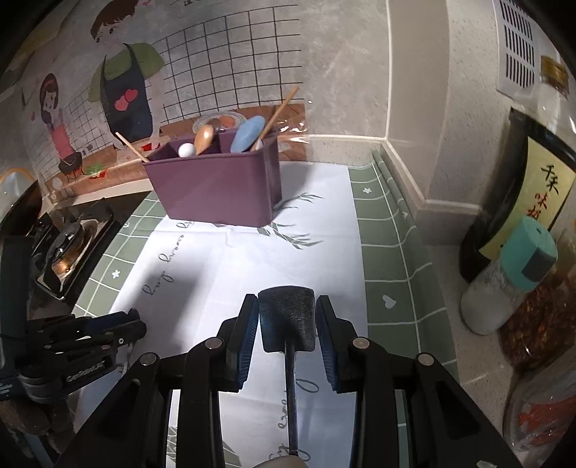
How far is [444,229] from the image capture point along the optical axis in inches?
8.61

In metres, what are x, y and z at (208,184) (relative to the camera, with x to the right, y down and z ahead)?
(-0.094, -0.072, 0.248)

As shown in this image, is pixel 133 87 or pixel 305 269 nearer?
pixel 305 269

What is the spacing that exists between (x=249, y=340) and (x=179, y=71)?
17.79 inches

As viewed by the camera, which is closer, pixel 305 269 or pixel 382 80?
pixel 305 269

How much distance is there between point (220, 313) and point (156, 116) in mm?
427

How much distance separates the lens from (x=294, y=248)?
252 millimetres

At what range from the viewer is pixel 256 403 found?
14.1cm

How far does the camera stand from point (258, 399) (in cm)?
14.3

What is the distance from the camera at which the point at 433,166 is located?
185 millimetres

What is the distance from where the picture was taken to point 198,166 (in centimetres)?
23.1

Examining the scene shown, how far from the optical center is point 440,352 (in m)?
0.135

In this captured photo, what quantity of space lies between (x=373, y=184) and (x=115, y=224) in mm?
471

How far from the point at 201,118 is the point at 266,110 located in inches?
5.18

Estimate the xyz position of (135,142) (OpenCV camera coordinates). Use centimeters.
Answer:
(-36.0, -24.5, 39.6)

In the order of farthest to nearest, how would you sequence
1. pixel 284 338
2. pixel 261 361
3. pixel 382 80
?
pixel 382 80
pixel 261 361
pixel 284 338

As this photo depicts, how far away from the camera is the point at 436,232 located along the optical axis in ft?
0.729

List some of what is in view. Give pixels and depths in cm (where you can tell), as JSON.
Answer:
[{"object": "beige speckled wall", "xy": [421, 108], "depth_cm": 18.7}, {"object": "worktop", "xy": [442, 257], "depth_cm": 22.2}, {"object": "cartoon kitchen mural", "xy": [119, 94]}]
